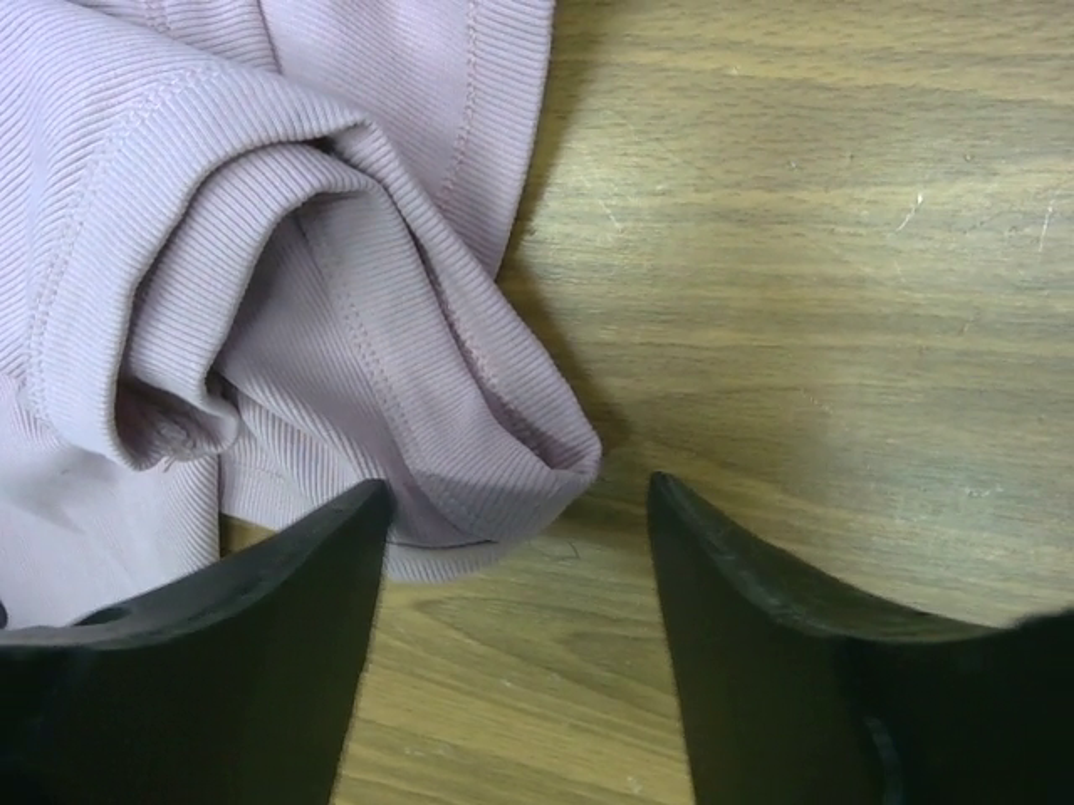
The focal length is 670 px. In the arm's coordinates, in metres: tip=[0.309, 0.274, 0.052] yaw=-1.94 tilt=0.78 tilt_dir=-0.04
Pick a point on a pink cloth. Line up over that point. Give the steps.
Pink cloth: pixel (259, 197)
Spot straight below the gripper: (516, 492)
Gap right in the picture ≈ -0.042 m
Gap up in the picture ≈ 0.063 m
Picture right, in the arm's axes = (cos(yaw), sin(yaw)) = (cos(-1.94), sin(-1.94)) = (-0.361, -0.933)
Picture up, in the arm's axes = (-sin(yaw), cos(yaw)) = (0.933, -0.361)
Move = gap right × picture right + gap up × picture up = -0.042 × (-0.361, -0.933) + 0.063 × (0.933, -0.361) = (0.074, 0.016) m
New position = tip + move = (0.309, 0.274) + (0.074, 0.016) = (0.383, 0.290) m
Distance to move = √(0.074² + 0.016²) = 0.076 m
Lined up before the move (within 0.02 m)? 0.076 ≥ 0.02, so no
